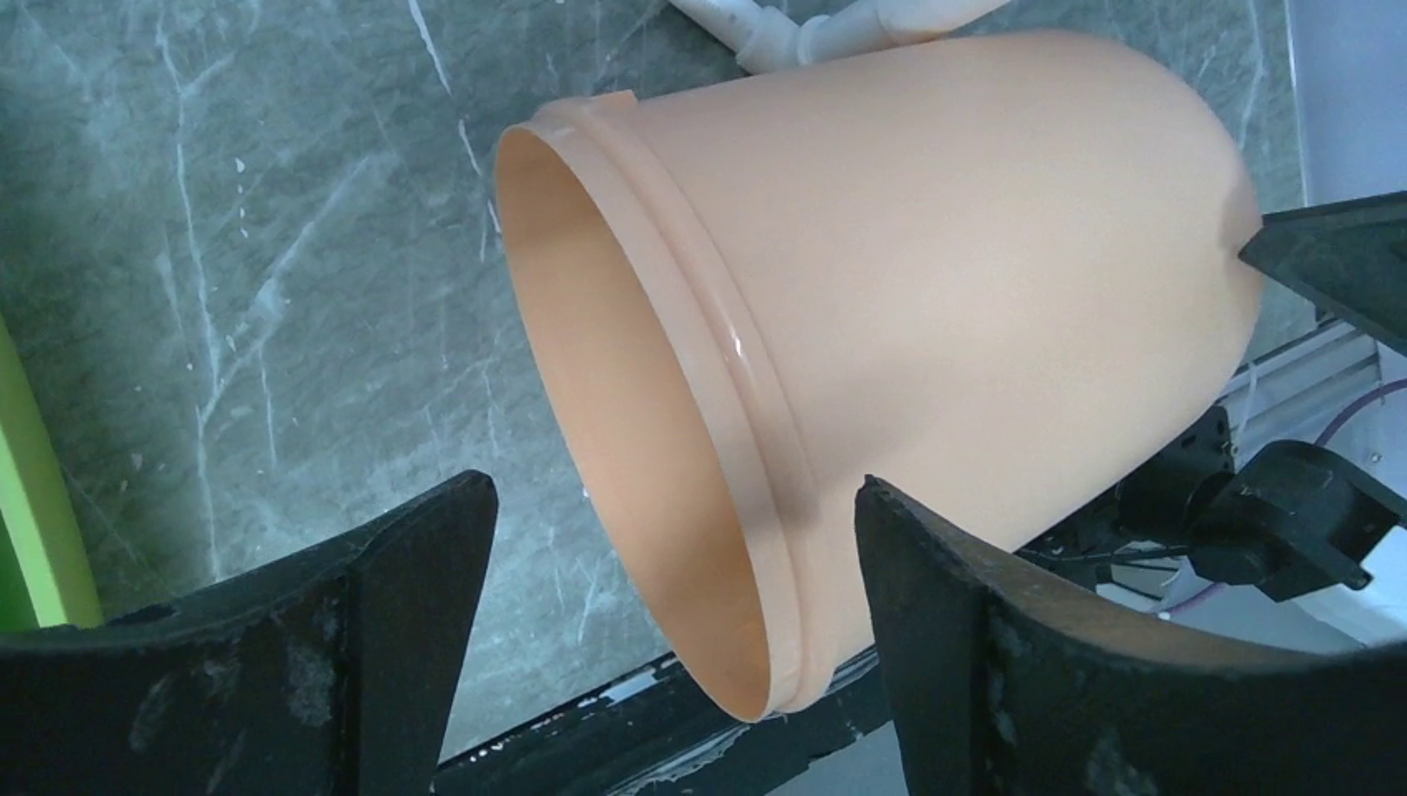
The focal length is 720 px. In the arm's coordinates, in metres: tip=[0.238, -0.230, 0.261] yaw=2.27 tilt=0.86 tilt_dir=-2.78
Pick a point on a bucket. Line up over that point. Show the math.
Bucket: pixel (876, 266)
Spot straight below the gripper: (524, 394)
Error right in the image ≈ 0.066 m
Error up in the image ≈ 0.050 m
Image right, in the arm's axes = (cos(yaw), sin(yaw)) = (cos(2.27), sin(2.27)) = (-0.644, 0.765)
Image up, in the arm's axes = (-sin(yaw), cos(yaw)) = (-0.765, -0.644)
Move = error right × image right + error up × image up = 0.066 × (-0.644, 0.765) + 0.050 × (-0.765, -0.644) = (-0.081, 0.018) m
Goal = tip + move = (0.238, -0.230) + (-0.081, 0.018) = (0.157, -0.212) m
Length of the move = √((-0.081)² + 0.018²) = 0.083 m
Lined up before moving (within 0.02 m)? 0.083 ≥ 0.02, so no
